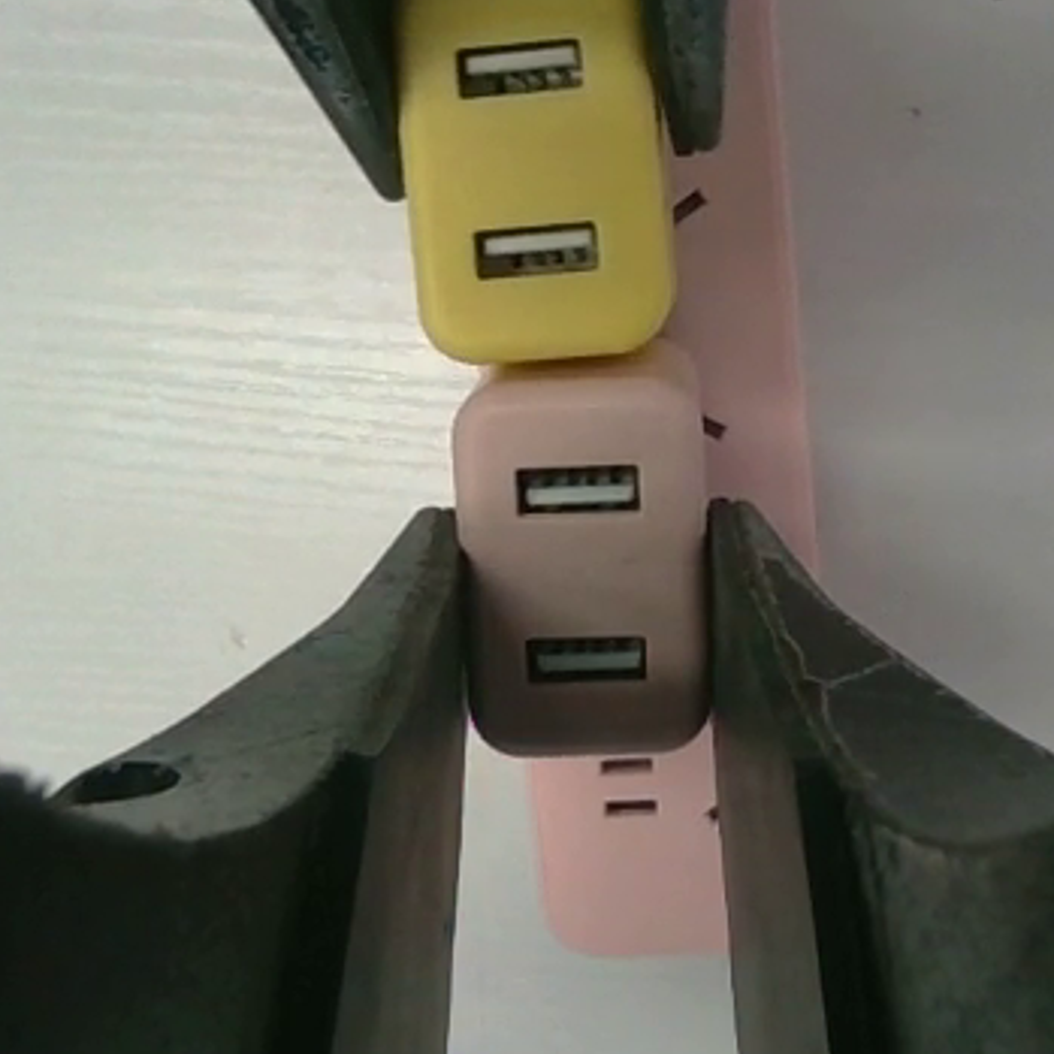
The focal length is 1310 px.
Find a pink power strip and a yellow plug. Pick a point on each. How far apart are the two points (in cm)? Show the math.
Pink power strip: at (632, 874), depth ~ 18.4 cm
Yellow plug: at (527, 86), depth ~ 12.7 cm
Gap across the image ~ 9.9 cm
Depth gap = 18.4 - 12.7 = 5.7 cm
Total distance = sqrt(gap across the image**2 + depth gap**2) = sqrt(9.9**2 + 5.7**2) = 11.4 cm
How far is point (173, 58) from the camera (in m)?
0.210
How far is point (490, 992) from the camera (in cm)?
23.3
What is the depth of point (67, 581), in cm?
22.8
